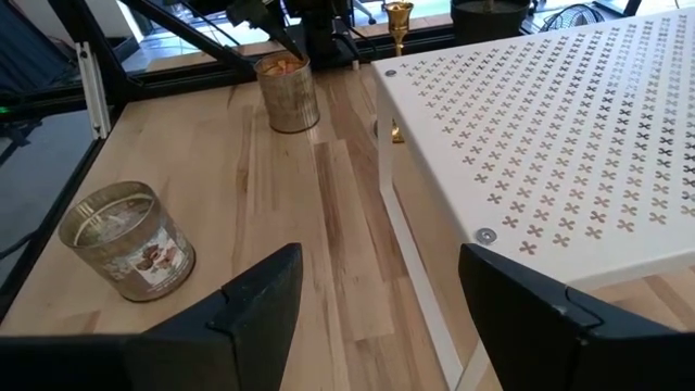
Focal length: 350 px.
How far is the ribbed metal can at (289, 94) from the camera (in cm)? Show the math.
True size ≈ 11.5 cm
Edge pixels: (278, 52), (299, 131)
Size in pixels = √((299 − 278)² + (131 − 52)²) = 82 px
Depth = focal length × true size ÷ size in pixels = 350 × 11.5 ÷ 82 = 49.1 cm
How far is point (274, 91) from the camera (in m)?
0.471
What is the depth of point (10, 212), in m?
0.441
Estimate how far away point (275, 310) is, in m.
0.079
